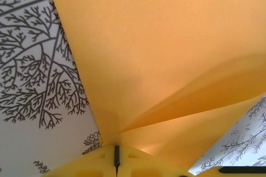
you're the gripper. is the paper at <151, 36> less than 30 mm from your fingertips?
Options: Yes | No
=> No
